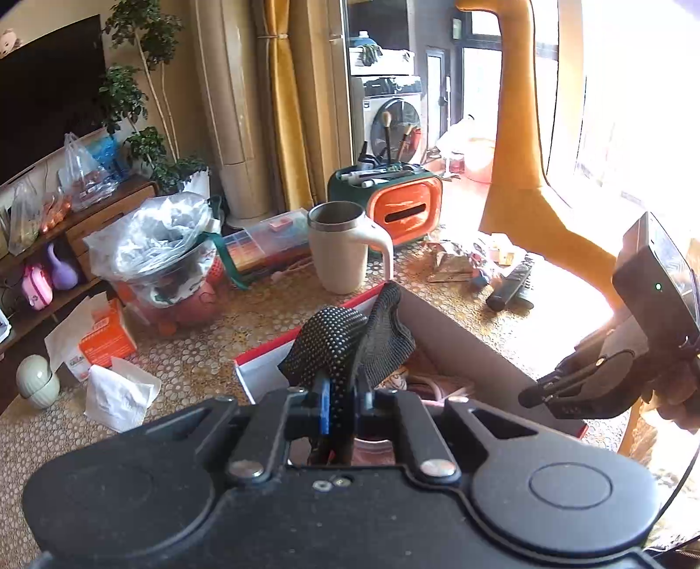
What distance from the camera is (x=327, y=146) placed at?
1.500 meters

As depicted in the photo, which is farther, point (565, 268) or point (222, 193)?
point (222, 193)

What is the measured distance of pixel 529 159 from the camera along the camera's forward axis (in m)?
0.756

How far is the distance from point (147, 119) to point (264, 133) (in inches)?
23.90

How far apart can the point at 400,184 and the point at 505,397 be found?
37.7cm

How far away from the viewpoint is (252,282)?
0.561 meters

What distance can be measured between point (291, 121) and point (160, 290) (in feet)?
4.166

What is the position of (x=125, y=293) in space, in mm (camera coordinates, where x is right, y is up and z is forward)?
(-326, 8, 411)

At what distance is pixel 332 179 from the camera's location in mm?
568

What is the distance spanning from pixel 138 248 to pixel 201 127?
1.433 m

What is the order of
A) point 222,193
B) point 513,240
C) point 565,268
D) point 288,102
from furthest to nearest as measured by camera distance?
1. point 222,193
2. point 288,102
3. point 513,240
4. point 565,268

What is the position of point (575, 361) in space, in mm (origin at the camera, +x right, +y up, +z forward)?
(189, -51, 215)

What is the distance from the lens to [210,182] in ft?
5.050

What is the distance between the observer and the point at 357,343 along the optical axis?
0.453ft

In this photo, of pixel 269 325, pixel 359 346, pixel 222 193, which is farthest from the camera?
pixel 222 193

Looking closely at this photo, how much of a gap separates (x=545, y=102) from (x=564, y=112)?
10.8 centimetres

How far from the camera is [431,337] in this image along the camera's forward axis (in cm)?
34.6

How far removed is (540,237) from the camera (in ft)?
2.671

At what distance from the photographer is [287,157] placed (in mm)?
1467

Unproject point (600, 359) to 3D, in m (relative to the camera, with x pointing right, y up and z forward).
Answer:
(0.183, -0.043, 0.178)

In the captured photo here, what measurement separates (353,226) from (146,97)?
1.440 metres

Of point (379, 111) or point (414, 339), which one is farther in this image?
point (379, 111)

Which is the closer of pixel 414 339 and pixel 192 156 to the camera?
pixel 414 339
